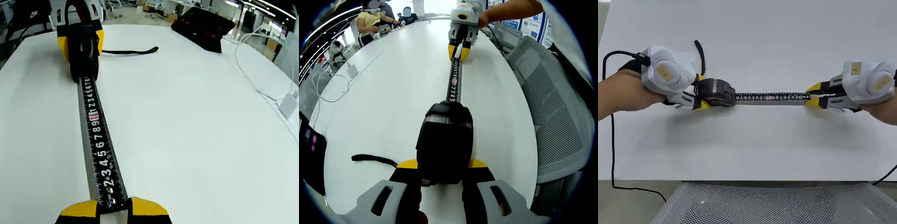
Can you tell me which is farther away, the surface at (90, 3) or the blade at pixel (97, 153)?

surface at (90, 3)

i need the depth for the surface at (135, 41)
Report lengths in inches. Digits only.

15.9

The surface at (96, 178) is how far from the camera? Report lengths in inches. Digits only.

4.8

